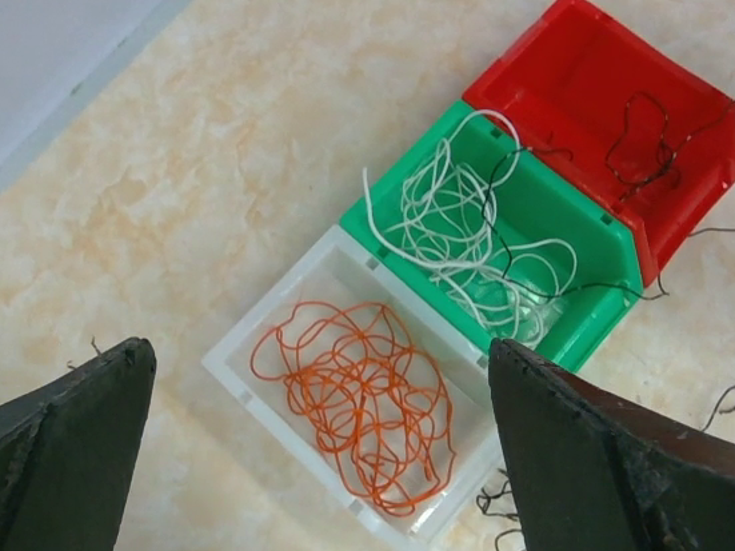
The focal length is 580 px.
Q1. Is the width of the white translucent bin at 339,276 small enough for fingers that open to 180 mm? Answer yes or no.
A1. Yes

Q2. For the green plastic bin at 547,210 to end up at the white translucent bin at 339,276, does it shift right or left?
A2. Left

